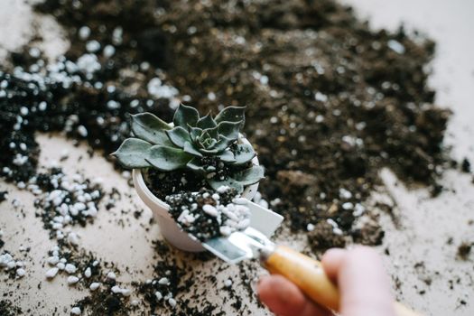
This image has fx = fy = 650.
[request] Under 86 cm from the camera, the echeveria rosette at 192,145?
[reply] yes
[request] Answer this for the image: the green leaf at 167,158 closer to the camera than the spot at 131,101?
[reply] yes
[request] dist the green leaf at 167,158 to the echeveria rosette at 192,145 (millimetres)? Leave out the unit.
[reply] 18
